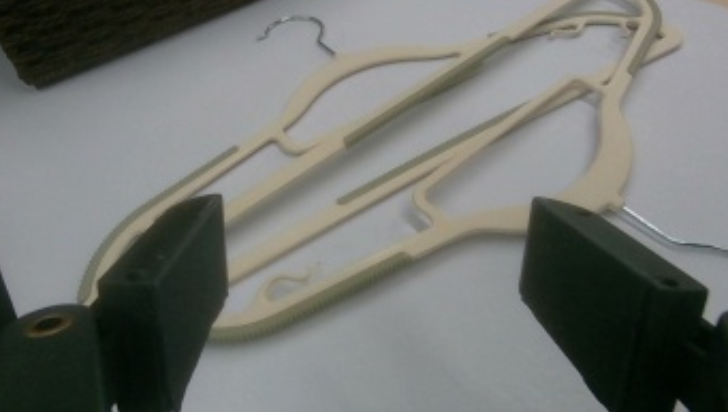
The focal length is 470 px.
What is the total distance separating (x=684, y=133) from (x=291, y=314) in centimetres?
24.8

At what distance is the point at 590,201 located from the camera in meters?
0.244

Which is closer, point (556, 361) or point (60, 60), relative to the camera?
point (556, 361)

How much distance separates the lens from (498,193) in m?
0.253

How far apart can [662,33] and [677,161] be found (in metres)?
0.135

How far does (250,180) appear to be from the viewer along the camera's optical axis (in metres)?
0.262

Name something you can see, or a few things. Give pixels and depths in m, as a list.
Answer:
- table (460,310): 0.210 m

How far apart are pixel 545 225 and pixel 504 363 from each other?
0.380ft

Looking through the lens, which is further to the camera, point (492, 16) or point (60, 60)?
point (492, 16)

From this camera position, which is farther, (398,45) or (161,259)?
(398,45)

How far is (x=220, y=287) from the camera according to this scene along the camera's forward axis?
9.6 centimetres

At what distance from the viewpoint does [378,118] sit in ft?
0.931

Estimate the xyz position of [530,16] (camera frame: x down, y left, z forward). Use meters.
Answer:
(-0.146, -0.127, 0.361)

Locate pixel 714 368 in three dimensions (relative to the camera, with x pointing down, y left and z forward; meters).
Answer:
(0.022, -0.048, 0.068)

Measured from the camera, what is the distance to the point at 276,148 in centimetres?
27.8

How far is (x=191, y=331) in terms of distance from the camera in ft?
0.258

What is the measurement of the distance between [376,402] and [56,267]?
0.564 feet

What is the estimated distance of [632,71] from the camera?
1.021 ft
